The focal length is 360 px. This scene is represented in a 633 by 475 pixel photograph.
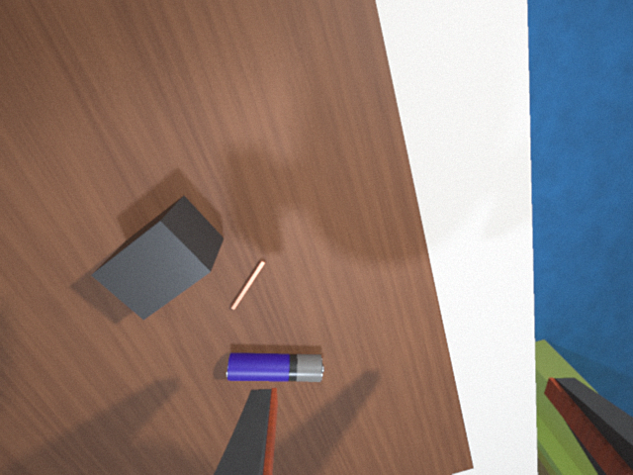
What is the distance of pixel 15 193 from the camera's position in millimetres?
159

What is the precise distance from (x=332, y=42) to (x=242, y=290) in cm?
12.0

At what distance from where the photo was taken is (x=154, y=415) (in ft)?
0.705

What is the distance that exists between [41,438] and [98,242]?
139 mm

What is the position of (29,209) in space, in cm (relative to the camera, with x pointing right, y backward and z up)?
(-12.8, -16.2, 1.3)

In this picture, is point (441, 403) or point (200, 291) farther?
point (441, 403)

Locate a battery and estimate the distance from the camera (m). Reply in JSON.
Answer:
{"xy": [275, 367], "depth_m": 0.192}

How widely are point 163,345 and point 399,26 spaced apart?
190 mm

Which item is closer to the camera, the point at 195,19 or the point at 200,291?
the point at 195,19

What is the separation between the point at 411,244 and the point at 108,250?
14.7 centimetres

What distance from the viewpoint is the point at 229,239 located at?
17.5 centimetres

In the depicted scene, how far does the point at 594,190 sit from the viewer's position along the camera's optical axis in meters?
1.042

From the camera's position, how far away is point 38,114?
14.7 centimetres

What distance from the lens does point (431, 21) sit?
14.5cm

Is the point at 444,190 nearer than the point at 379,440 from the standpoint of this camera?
Yes

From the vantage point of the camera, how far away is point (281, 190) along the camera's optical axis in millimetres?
167

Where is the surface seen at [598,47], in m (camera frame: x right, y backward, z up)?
(0.693, -0.892, 0.465)

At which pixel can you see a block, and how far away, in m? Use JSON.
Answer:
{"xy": [161, 259], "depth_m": 0.140}

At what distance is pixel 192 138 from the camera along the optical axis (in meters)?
0.155
